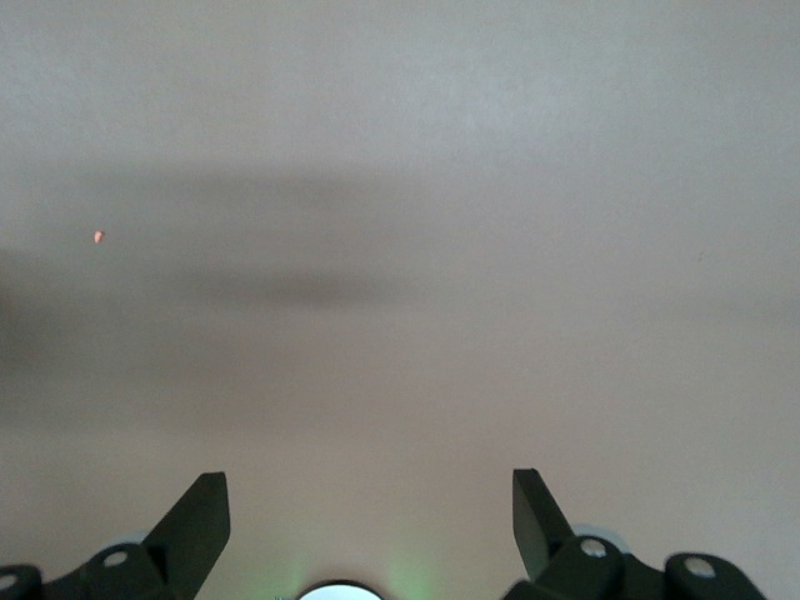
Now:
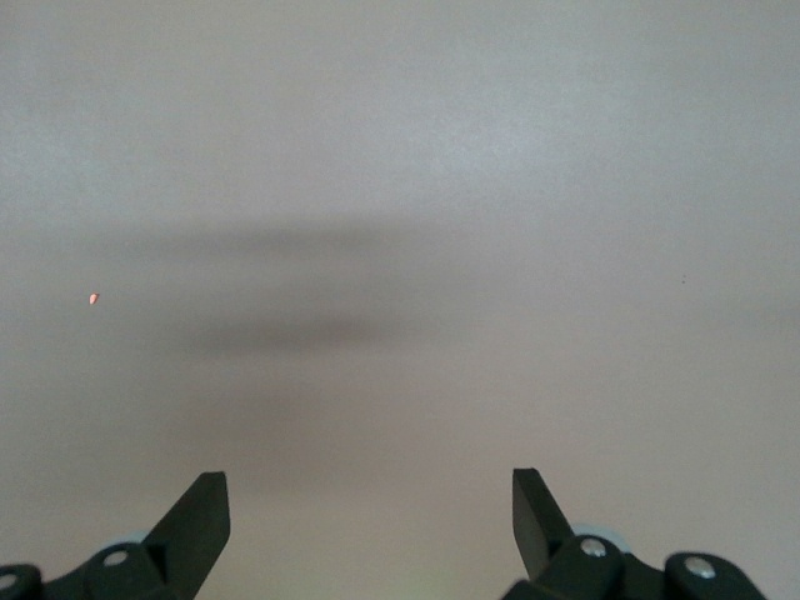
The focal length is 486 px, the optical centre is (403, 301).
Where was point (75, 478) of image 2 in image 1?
[75, 418]
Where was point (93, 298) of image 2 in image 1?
[98, 236]
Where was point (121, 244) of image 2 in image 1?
[130, 180]
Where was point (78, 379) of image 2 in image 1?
[79, 319]
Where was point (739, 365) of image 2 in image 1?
[742, 343]
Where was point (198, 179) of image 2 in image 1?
[216, 116]
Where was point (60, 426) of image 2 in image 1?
[60, 366]
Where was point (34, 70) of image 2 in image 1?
out of view
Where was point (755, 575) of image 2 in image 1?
[727, 537]
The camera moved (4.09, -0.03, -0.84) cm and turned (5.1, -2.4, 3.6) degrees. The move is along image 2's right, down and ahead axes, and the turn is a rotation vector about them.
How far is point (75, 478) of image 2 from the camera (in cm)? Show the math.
Match in image 1: (75, 418)
Lens distortion: small
Without the rotation = (75, 418) rotated by (-5.1, 2.4, -3.6) degrees = (105, 481)
Disparity in x = 105 - 75 = 30 px
Pixels from centre = 105 - 403 = -298 px
Depth = (focal length × move right - pixels from centre × move ahead) / disparity = (486 × 4.09 - (-298) × (-0.84)) / 30 = (1987.74 - 250.32) / 30 = 1737.42 / 30 = 57.9 cm
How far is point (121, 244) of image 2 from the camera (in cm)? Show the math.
Match in image 1: (130, 180)
Lens distortion: small
Without the rotation = (130, 180) rotated by (-5.1, 2.4, -3.6) degrees = (155, 243)
Disparity in x = 155 - 121 = 34 px
Pixels from centre = 155 - 403 = -248 px
Depth = (focal length × move right - pixels from centre × move ahead) / disparity = (486 × 4.09 - (-248) × (-0.84)) / 34 = (1987.74 - 208.32) / 34 = 1779.42 / 34 = 52.3 cm
